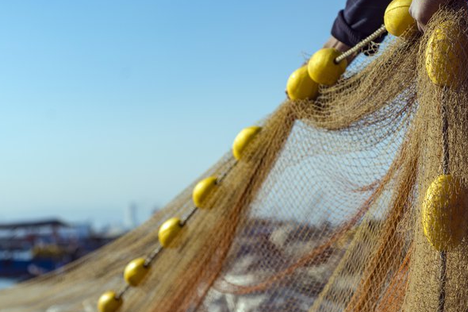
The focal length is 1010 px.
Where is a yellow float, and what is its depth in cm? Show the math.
Pixel: (445, 213)
Opposite edges: (443, 250), (446, 175)
Span in pixels = sqrt((446 - 443)**2 + (250 - 175)**2) = 75 px
Physical span ~ 11.4 cm
Distance from the camera = focal length * physical span / span in pixels = 1010 * 11.4 / 75 = 153.5 cm
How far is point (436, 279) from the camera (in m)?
1.548
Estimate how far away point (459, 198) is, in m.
1.528
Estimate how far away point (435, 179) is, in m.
1.560
